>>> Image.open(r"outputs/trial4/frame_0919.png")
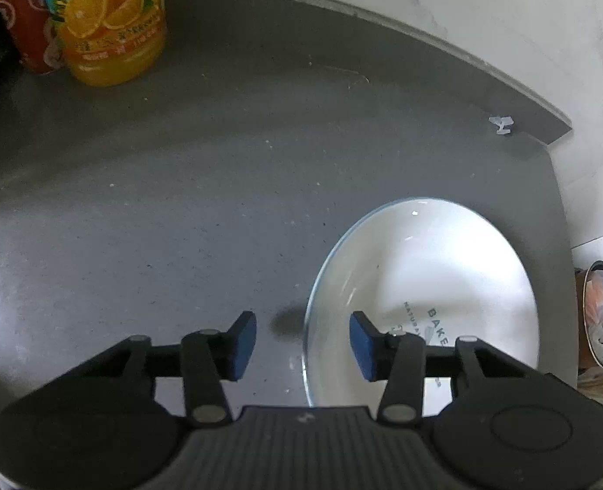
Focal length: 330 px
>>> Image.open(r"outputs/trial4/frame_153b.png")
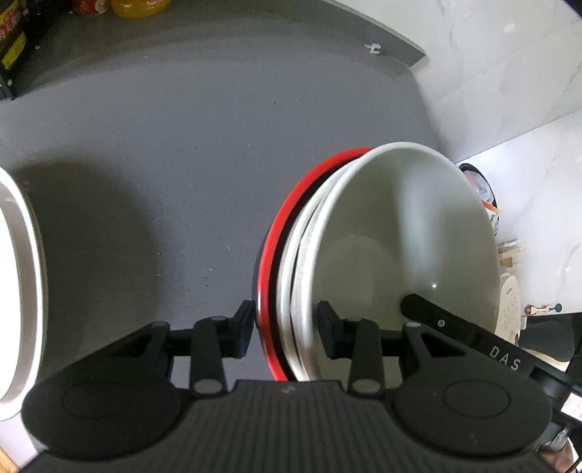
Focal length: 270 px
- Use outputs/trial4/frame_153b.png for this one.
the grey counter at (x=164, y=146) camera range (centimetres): 21
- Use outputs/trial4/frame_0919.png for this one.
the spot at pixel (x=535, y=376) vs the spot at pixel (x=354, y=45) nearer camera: spot at pixel (x=535, y=376)
